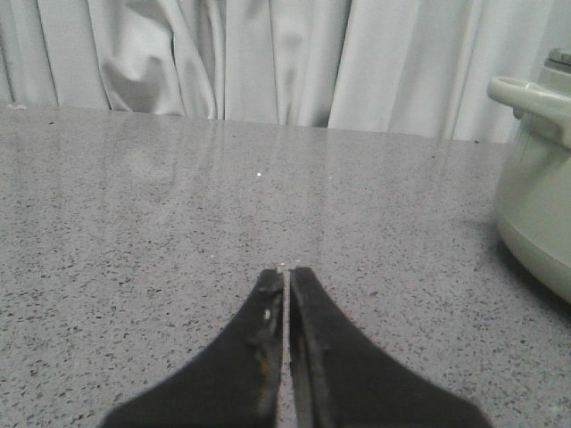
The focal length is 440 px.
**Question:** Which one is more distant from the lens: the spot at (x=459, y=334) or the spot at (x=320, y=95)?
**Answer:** The spot at (x=320, y=95)

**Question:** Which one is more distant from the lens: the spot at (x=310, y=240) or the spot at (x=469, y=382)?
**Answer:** The spot at (x=310, y=240)

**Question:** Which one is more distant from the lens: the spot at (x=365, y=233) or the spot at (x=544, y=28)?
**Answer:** The spot at (x=544, y=28)

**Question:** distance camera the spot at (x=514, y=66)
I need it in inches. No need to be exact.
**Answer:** 23 in

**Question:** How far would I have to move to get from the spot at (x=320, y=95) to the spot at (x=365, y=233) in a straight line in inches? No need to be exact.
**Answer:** 13 in

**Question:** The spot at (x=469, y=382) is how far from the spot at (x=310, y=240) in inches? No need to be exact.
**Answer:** 6 in

